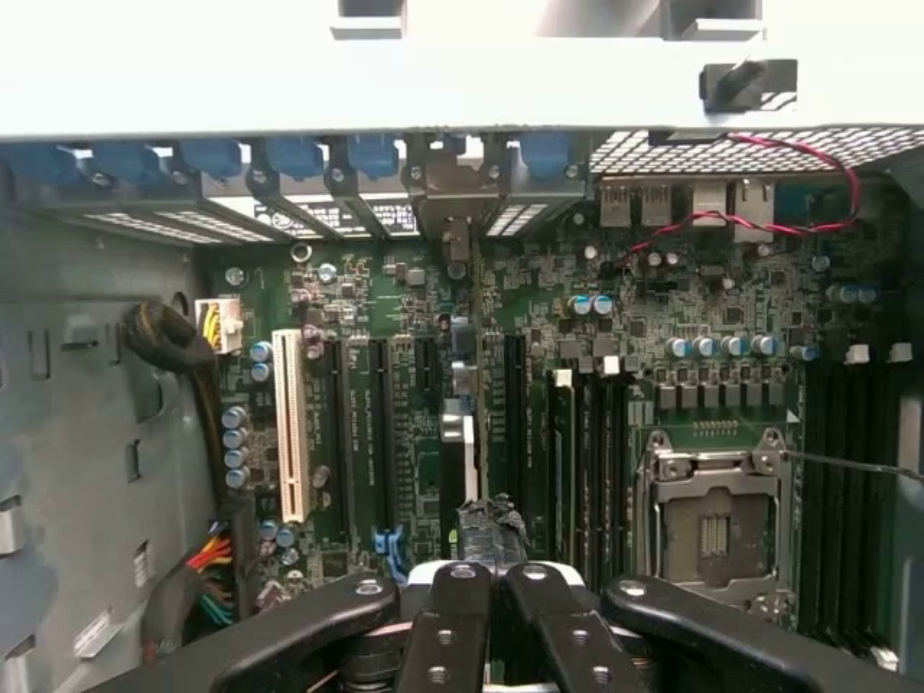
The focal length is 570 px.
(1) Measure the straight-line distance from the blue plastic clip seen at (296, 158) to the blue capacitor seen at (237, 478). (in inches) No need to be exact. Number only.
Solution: 7
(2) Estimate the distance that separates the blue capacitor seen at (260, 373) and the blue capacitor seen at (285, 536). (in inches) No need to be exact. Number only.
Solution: 3
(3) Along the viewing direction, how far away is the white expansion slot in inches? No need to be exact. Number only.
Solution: 10
